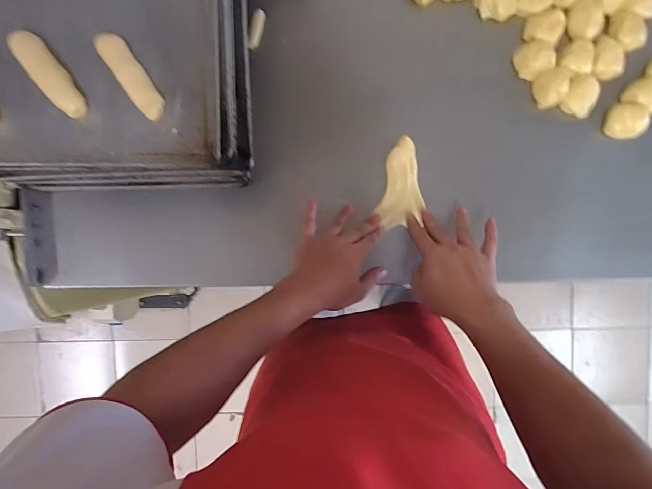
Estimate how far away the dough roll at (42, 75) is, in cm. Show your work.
Edges: (14, 32), (83, 118)
Real span ~ 11.0 cm
Apparent span = sqrt((83 - 14)**2 + (118 - 32)**2) = 110 px
Focal length ~ 360 px
Depth = focal length * real span / apparent span = 360 * 11.0 / 110 = 36.0 cm
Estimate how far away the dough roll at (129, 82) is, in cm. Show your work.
Edges: (101, 33), (161, 118)
Real span ~ 10.5 cm
Apparent span = sqrt((161 - 101)**2 + (118 - 33)**2) = 104 px
Depth = focal length * real span / apparent span = 360 * 10.5 / 104 = 36.3 cm
